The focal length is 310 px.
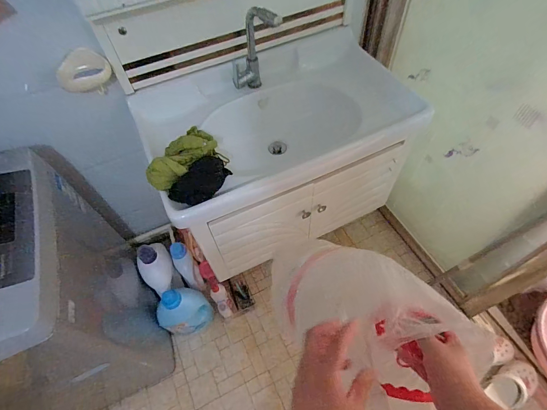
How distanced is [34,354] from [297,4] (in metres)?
1.521

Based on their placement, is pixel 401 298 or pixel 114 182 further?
pixel 114 182

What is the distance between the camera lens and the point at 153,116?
0.962 m

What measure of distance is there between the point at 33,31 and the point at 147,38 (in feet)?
0.961

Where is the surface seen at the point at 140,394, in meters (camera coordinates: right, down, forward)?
(-0.501, 0.711, 1.173)

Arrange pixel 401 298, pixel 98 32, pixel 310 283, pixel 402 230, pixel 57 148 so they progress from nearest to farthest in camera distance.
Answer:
pixel 401 298 < pixel 310 283 < pixel 98 32 < pixel 57 148 < pixel 402 230

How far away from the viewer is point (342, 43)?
1090 mm

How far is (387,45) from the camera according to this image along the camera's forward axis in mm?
1093

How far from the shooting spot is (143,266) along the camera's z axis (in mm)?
1192

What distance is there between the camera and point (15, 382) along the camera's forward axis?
1091 millimetres

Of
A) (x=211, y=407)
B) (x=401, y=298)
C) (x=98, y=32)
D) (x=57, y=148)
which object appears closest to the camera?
(x=401, y=298)

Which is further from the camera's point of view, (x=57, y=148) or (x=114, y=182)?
(x=114, y=182)

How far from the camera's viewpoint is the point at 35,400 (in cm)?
111.0

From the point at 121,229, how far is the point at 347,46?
3.645 feet

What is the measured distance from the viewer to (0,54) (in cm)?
79.7

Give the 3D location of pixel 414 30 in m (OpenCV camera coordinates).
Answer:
(0.444, -0.552, 0.987)

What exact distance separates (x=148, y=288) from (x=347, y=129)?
94.6cm

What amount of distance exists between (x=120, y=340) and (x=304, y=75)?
47.25 inches

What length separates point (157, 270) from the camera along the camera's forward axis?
120.5 cm

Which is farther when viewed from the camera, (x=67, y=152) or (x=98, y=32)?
(x=67, y=152)

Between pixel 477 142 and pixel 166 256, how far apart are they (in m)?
1.150

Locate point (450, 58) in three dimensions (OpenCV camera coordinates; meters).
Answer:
(0.526, -0.437, 0.929)

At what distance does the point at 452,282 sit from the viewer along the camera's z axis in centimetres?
125.4
